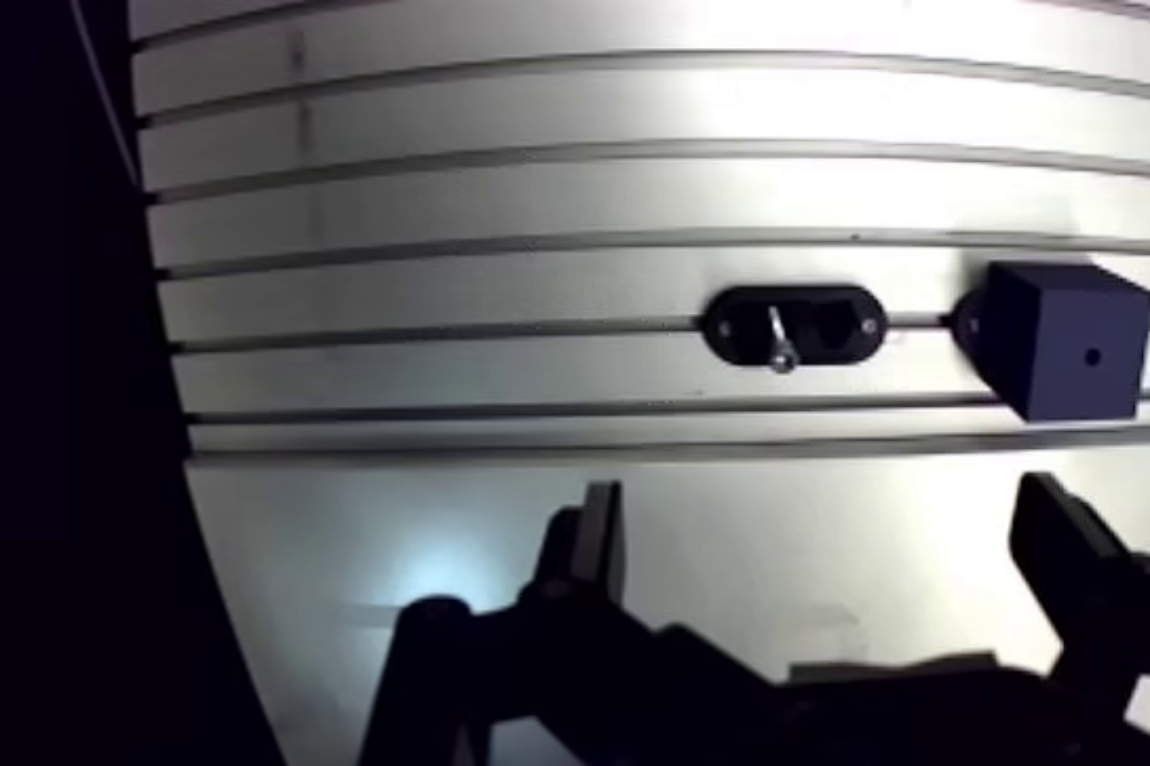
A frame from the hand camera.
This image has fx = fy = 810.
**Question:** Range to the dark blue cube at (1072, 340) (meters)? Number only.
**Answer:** 0.394

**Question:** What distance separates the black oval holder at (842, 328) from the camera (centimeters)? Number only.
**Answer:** 44.2

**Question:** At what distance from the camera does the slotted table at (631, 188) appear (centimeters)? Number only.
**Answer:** 43.1

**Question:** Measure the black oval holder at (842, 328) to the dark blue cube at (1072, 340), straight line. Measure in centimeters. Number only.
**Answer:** 12.8

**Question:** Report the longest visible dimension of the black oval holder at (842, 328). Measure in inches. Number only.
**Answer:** 4.3

